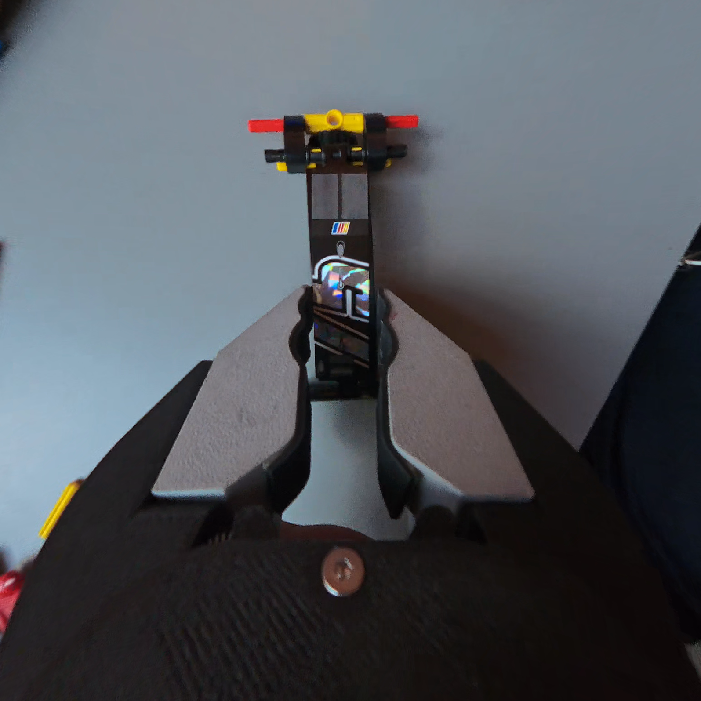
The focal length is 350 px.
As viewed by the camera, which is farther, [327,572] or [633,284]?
[633,284]

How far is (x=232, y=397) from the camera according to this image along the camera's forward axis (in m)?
0.08

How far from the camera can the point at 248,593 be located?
0.05 metres

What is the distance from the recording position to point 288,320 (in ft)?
0.36

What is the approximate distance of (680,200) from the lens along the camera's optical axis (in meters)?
0.16

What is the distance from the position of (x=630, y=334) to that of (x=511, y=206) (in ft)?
0.26

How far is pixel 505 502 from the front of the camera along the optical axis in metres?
0.07

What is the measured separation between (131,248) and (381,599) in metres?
0.17

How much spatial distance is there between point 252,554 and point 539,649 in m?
0.04

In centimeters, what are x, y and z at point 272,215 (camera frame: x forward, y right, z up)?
(15.6, -3.6, 6.2)

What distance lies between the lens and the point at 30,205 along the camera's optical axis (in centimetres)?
15.3

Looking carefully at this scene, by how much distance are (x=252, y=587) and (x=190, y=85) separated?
0.648 feet

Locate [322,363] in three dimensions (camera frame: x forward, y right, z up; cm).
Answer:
(14.0, -1.1, -0.4)

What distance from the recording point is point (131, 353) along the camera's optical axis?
0.15 m

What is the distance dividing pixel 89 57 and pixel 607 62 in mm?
244

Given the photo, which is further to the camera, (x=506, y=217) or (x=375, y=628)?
(x=506, y=217)

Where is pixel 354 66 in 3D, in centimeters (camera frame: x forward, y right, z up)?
(15.7, 0.2, 13.5)

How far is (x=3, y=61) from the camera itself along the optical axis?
0.15 meters

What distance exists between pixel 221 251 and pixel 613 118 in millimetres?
193

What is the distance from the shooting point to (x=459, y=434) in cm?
7.6
